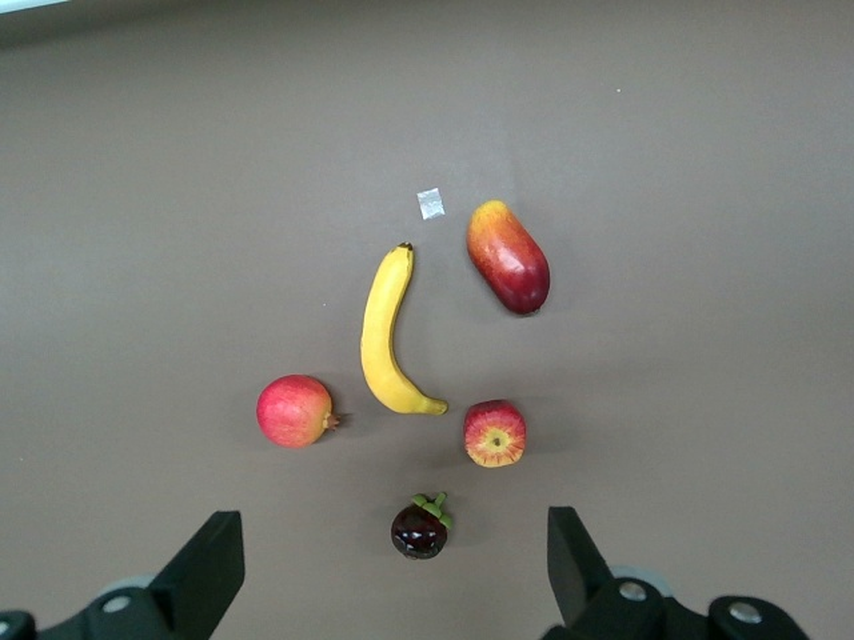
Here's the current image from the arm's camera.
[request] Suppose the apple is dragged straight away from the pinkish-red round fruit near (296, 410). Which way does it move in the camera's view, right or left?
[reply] Right
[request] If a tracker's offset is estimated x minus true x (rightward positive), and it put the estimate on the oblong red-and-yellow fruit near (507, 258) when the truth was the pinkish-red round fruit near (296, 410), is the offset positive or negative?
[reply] Positive
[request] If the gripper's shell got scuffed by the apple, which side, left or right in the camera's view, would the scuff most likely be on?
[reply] Right
